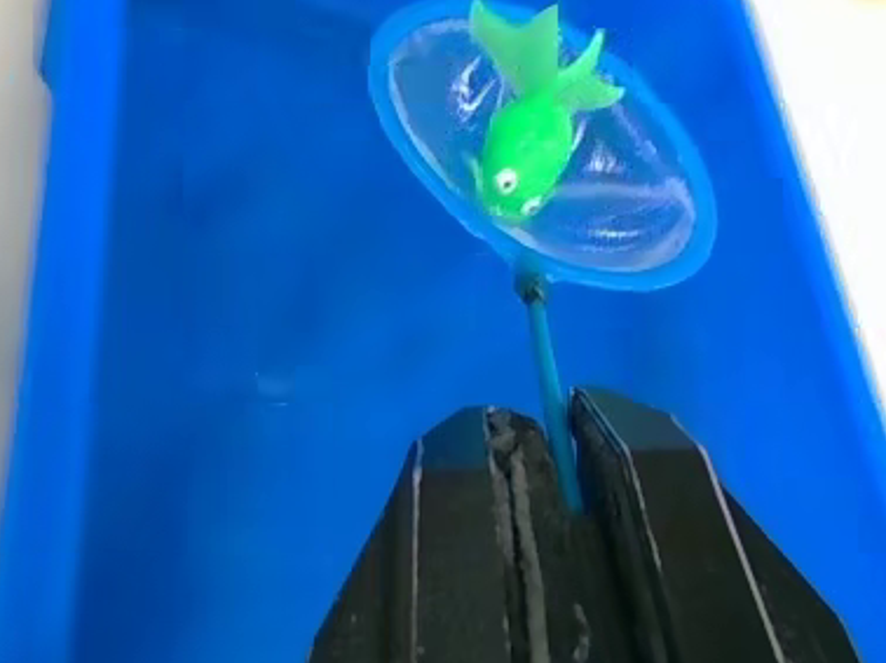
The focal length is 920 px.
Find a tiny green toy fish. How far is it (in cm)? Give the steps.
Position in the image: (533, 137)
Edges: (546, 10), (546, 202)
Span in the image = 202 - 10 = 192 px
Actual span: about 3.9 cm
Distance from the camera = focal length * actual span / span in the image = 920 * 3.9 / 192 = 18.7 cm
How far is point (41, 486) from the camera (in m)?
0.112
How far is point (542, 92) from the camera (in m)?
0.180
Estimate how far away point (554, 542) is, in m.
0.068
